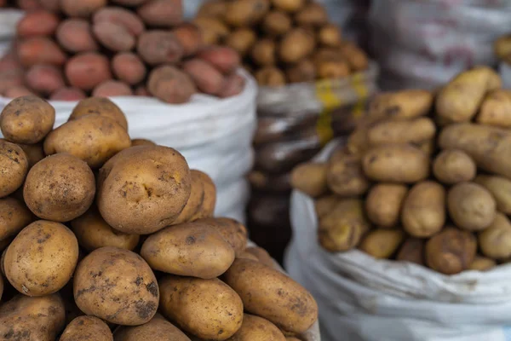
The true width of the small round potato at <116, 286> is 7 centimeters.
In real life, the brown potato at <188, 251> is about 9 centimeters long.
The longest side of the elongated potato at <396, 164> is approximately 9 centimeters.
